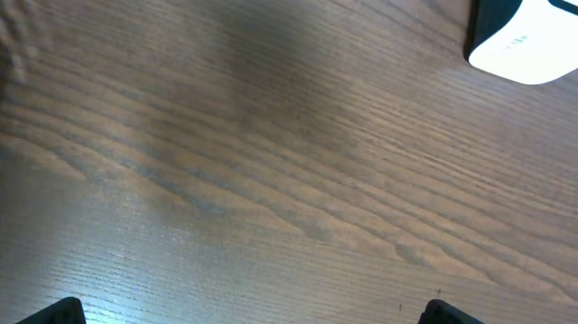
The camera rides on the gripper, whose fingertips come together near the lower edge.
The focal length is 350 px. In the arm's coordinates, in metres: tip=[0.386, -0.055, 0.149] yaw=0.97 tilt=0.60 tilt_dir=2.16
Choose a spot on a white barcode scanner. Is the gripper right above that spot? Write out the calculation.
White barcode scanner: at (529, 43)
Where the gripper would land: (193, 263)
Error right in the image: about 0.257 m
Error up in the image: about 0.174 m
Image right, in the arm's axes = (cos(yaw), sin(yaw)) = (cos(0.97), sin(0.97)) = (0.565, 0.825)
Image up, in the arm's axes = (-sin(yaw), cos(yaw)) = (-0.825, 0.565)
Move = error right * image right + error up * image up = 0.257 * (0.565, 0.825) + 0.174 * (-0.825, 0.565) = (0.002, 0.310) m
New position = tip + move = (0.386, -0.055) + (0.002, 0.310) = (0.388, 0.255) m
Length of the move = sqrt(0.002^2 + 0.310^2) = 0.310 m
Lined up (within 0.02 m)? 0.310 >= 0.02, so no
